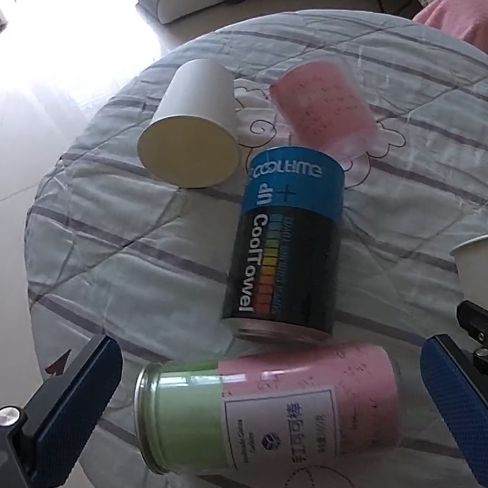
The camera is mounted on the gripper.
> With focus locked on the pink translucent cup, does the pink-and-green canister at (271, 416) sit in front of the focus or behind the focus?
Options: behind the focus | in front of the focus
in front of the focus
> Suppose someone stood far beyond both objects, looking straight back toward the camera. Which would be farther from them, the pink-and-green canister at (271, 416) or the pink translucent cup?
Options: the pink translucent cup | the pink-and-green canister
the pink-and-green canister
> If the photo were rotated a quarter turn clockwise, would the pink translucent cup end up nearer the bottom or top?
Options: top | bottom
bottom
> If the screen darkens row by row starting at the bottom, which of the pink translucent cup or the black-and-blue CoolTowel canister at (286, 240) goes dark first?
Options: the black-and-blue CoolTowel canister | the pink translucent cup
the black-and-blue CoolTowel canister
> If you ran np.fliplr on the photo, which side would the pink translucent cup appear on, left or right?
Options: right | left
left
